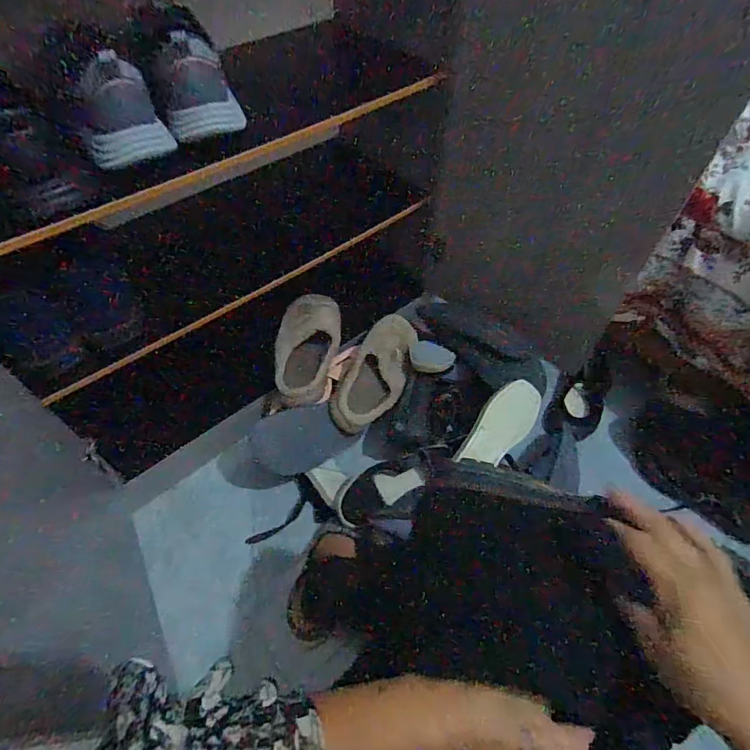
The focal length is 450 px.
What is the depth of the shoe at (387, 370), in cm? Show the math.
Edge pixels: (406, 319), (345, 433)
Actual size parallel to the image plane ≈ 24.9 cm
Size in the image = √((406 − 345)² + (433 − 319)²) = 129 px
Distance from the camera = focal length × actual size ÷ size in the image = 450 × 24.9 ÷ 129 = 86.9 cm
